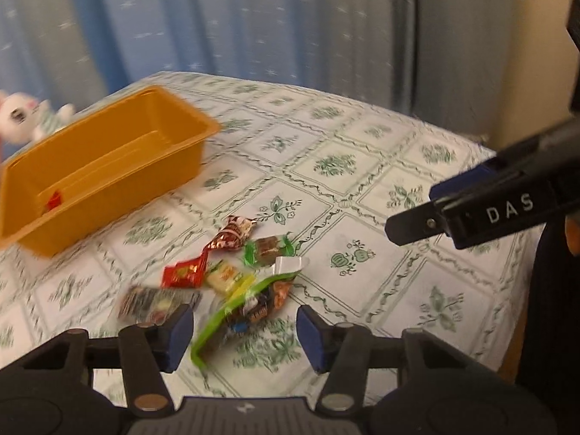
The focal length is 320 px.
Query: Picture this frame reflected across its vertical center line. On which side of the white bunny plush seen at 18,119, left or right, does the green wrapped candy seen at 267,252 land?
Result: left
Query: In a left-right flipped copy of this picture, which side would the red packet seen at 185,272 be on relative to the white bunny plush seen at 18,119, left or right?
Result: left
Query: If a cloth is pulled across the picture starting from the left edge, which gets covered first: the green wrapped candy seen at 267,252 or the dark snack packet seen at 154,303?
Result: the dark snack packet
